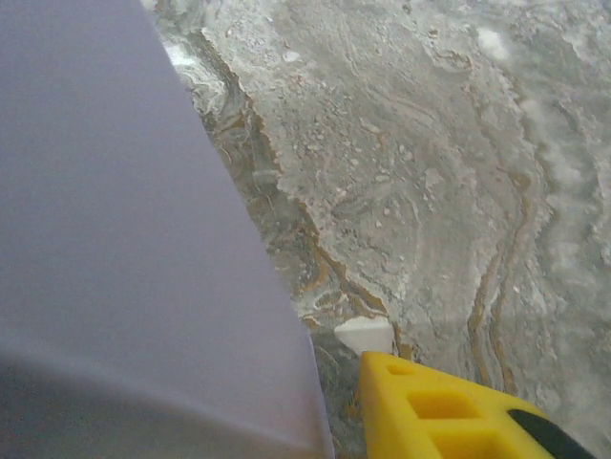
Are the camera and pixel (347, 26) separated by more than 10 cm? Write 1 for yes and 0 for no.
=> 1
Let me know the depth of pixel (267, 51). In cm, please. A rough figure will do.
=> It's 24 cm away.
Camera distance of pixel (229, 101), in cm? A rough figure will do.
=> About 21 cm.
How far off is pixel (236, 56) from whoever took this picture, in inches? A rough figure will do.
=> Estimated at 9 in.
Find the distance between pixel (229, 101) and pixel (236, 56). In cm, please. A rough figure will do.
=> Just about 5 cm.
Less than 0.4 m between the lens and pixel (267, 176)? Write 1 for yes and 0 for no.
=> 1
